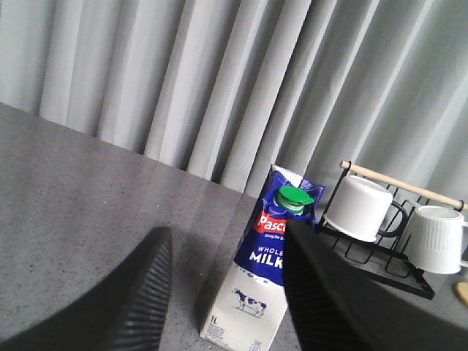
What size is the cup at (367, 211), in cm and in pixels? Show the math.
Real size: about 12.8 cm
Endpoints: (334, 195), (402, 229)
Apparent size = sqrt((402 - 334)^2 + (229 - 195)^2) = 76 px
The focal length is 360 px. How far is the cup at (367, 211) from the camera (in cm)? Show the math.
Distance = focal length * real size / apparent size = 360 * 12.8 / 76 = 60.6 cm
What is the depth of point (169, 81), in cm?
76.9
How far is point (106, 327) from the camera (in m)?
0.066
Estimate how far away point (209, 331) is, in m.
0.393
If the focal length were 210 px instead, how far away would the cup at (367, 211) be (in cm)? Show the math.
Distance = focal length * real size / apparent size = 210 * 12.8 / 76 = 35.4 cm
